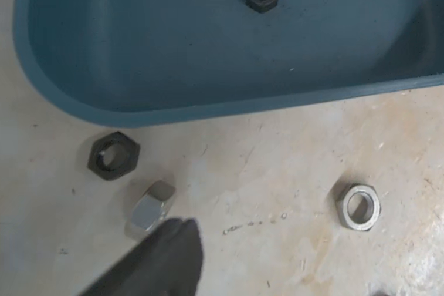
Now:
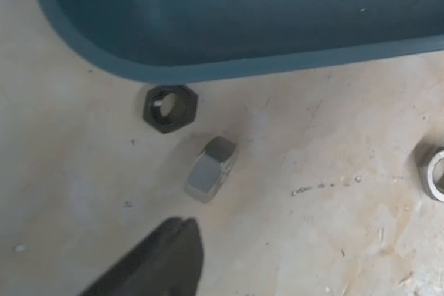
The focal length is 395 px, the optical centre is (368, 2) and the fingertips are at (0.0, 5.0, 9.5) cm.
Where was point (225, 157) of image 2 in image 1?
[165, 198]
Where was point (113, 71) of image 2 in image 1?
[77, 115]
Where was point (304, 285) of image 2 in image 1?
out of view
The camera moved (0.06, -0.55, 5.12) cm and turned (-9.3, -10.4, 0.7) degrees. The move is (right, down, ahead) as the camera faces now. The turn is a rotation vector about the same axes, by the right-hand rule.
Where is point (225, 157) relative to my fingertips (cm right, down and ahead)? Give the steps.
In image 1: (165, 198)
Lens distortion: small, but non-square pixels can throw off triangulation
Depth by eye: about 17.0 cm
Right of the camera: about -6.2 cm
Down from the camera: about 6.2 cm
From the fingertips = (right, down, depth) - fingertips = (-6.2, 6.2, 17.0) - (0.0, 5.0, 9.5) = (-6.2, 1.2, 7.5) cm
Would closing now pinch that exact spot? no
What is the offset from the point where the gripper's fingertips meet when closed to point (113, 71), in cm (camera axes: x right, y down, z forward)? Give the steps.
In image 1: (77, 115)
Lens distortion: small
Corrected for the turn = (77, 115) rotated by (9.3, 10.4, -0.7) degrees = (183, 43)
Disparity in x = 183 - 113 = 70 px
Pixels from centre = 183 - 368 = -185 px
Depth = (focal length * move right - pixels from centre * move ahead) / disparity = (395 * 0.06 - (-185) * 5.12) / 70 = (23.7 - (-947.2)) / 70 = 970.9 / 70 = 13.9 cm
Right of the camera = (x - centre x) * depth / focal length = (113 - 368) * 13.9 / 395 = -9.0 cm
Down from the camera = (y - centre y) * depth / focal length = (71 - 2) * 13.9 / 395 = 2.4 cm
From the fingertips = (right, down, depth) - fingertips = (-9.0, 2.4, 13.9) - (0.0, 5.0, 9.5) = (-9.0, -2.6, 4.4) cm
Would closing now pinch that exact spot? no
